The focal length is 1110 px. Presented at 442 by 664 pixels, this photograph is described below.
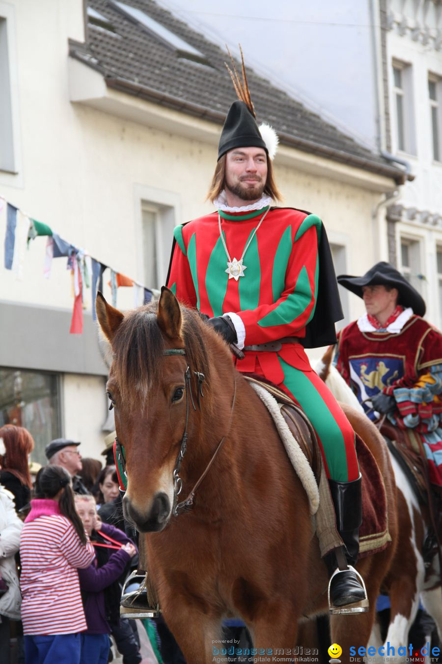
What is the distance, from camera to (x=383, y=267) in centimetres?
905

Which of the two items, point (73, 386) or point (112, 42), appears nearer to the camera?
point (73, 386)

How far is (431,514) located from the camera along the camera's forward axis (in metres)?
8.59

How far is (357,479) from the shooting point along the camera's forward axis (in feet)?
17.9

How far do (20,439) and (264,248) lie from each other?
347 centimetres

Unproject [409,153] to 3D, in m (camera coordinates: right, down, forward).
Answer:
(4.18, -3.95, 24.61)

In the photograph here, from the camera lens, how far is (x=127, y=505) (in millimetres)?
4176

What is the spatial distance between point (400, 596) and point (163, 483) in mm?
4403

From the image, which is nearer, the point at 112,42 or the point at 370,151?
the point at 112,42

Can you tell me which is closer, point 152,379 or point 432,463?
point 152,379

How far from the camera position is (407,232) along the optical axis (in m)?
23.8

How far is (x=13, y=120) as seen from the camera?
587 inches

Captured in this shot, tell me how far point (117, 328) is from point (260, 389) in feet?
3.12

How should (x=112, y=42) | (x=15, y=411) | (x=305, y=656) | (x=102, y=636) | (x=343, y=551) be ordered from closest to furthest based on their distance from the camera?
(x=343, y=551) < (x=305, y=656) < (x=102, y=636) < (x=15, y=411) < (x=112, y=42)

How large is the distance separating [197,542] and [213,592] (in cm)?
23

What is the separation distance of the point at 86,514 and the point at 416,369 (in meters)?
2.80

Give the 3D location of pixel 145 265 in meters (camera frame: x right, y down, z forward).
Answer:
(-1.19, -1.05, 17.45)

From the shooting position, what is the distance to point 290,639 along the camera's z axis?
4801 mm

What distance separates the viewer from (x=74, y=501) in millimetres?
7898

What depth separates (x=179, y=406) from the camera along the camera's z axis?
443 centimetres

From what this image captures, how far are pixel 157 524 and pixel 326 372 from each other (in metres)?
3.43

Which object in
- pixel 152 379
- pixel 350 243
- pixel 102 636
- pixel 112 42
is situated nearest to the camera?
pixel 152 379

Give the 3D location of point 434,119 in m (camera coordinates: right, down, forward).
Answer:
(4.92, -4.90, 25.62)
